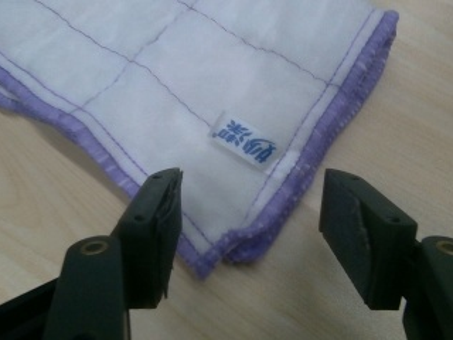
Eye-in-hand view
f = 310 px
1. Estimate the actual length of the small white label near (245, 139). (in centimeters)
approx. 3.0 cm
2. From this photo, how wide is the small white label near (245, 139) (centimeters)?
approx. 1.5 cm
3. Could you tell me how far apart the small white label near (245, 139) and the cloth near (193, 85) really are (centimeters)?
approx. 3.9 cm
